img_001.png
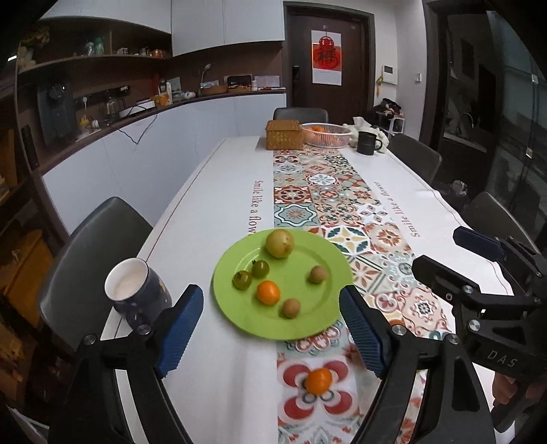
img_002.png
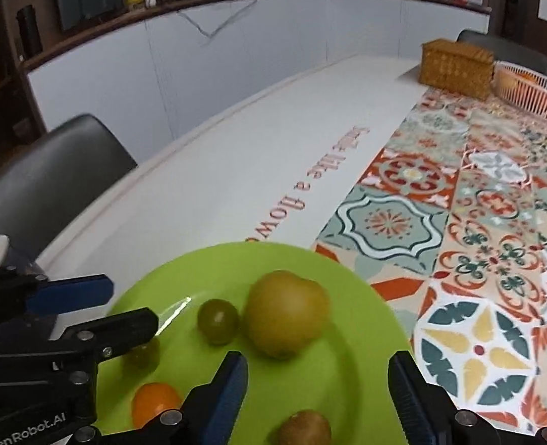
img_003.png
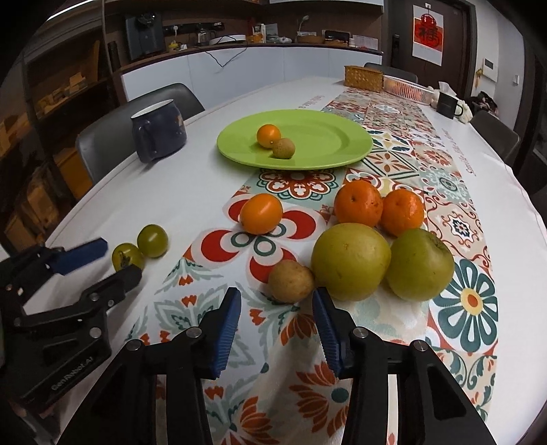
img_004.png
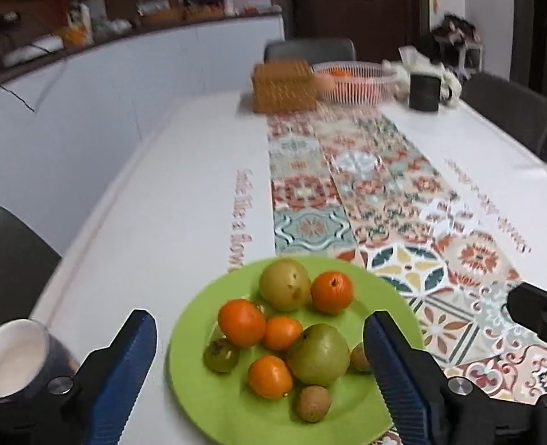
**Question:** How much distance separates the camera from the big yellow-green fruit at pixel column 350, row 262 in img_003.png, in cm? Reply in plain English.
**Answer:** About 10.3 cm from the camera.

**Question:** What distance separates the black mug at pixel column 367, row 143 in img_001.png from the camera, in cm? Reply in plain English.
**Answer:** Maybe 79.9 cm.

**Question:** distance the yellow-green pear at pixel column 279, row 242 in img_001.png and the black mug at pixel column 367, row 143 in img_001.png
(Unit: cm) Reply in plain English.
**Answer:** 73.7 cm or so.

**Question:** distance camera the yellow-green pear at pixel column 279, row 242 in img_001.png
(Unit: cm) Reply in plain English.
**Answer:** That's 34.5 cm.

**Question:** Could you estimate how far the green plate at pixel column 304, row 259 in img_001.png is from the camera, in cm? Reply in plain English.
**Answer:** It's roughly 36.7 cm from the lens.

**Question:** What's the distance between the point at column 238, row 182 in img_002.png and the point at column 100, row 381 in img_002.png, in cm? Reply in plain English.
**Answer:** It's about 24.2 cm.

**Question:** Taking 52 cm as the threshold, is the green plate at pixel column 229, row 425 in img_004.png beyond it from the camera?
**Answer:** No.

